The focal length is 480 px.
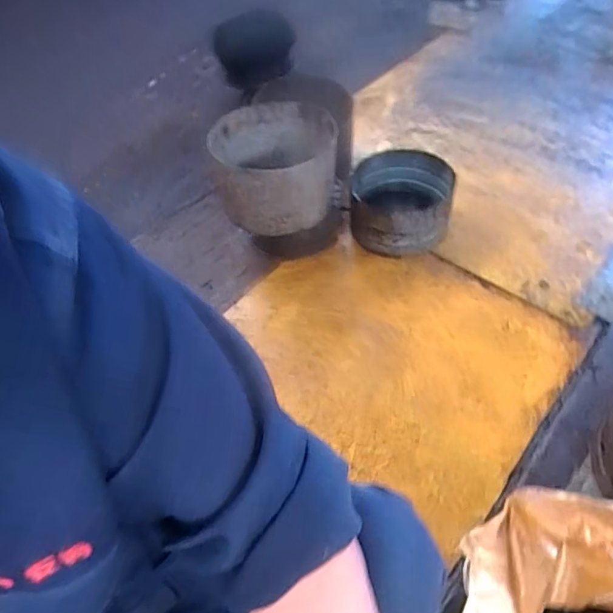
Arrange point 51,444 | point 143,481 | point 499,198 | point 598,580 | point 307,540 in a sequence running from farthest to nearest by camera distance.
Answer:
point 499,198 → point 598,580 → point 307,540 → point 143,481 → point 51,444

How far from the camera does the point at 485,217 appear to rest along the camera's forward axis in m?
1.22

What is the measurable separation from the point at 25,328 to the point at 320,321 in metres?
0.93

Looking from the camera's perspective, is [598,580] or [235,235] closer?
[598,580]

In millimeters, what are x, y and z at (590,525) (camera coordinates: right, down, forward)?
(397, 306, 669)

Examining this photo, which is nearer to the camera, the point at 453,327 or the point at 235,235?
the point at 453,327

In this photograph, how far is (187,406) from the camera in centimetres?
24.6

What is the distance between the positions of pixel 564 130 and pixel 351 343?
93.8 cm

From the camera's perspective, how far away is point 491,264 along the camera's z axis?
3.617ft

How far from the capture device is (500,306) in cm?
105.1

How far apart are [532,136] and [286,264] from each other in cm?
79.8

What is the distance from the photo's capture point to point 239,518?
0.27m

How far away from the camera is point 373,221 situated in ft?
3.61

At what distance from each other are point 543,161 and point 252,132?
777 mm

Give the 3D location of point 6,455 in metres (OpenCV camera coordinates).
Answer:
(-0.120, 0.059, 0.191)

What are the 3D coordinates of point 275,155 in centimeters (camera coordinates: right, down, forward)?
(-8.1, -39.7, 126.0)

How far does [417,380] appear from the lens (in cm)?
98.0

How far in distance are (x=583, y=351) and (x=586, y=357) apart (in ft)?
0.07

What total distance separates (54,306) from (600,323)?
107.9cm

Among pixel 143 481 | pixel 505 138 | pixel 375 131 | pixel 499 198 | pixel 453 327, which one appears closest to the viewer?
pixel 143 481

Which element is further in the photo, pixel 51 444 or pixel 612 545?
pixel 612 545

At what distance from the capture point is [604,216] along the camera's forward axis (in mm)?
1160

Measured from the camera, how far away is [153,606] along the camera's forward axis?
0.41 meters
